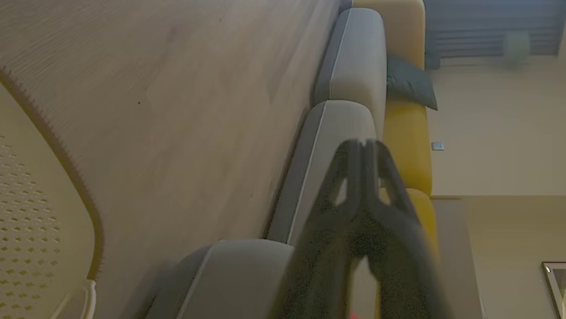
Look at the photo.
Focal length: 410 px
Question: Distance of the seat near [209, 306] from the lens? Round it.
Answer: Somewhere near 0.8 meters.

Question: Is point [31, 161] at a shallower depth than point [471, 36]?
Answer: yes

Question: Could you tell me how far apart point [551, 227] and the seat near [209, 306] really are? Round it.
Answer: That's roughly 2.9 meters.

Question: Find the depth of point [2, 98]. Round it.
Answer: 0.4 meters or so.

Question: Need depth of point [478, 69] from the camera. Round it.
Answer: The camera is 3.7 meters from point [478, 69].

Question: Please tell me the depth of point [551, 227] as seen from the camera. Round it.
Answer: Looks like 2.8 meters.

